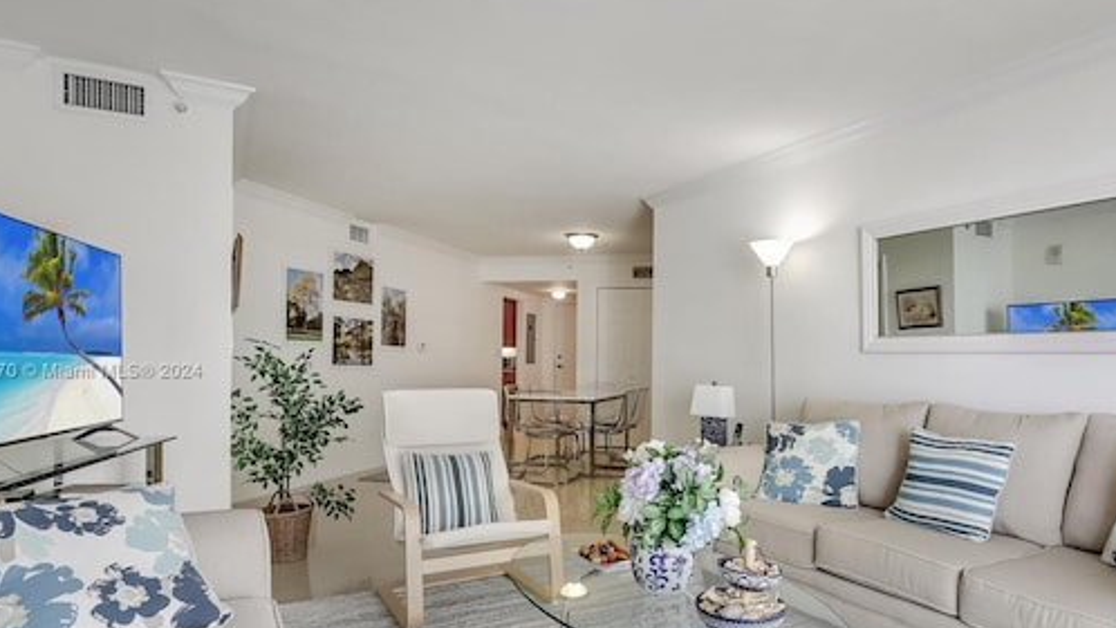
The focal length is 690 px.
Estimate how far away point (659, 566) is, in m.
1.978
